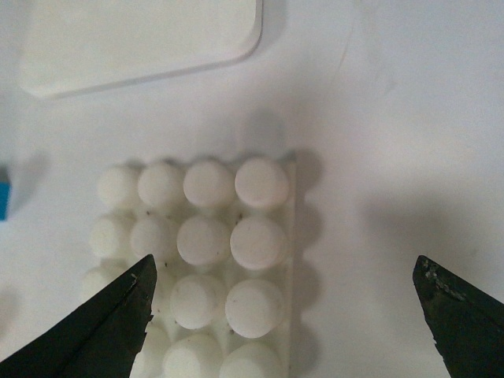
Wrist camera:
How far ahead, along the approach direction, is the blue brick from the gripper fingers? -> 14.9 cm.
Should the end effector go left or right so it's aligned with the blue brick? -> Left.
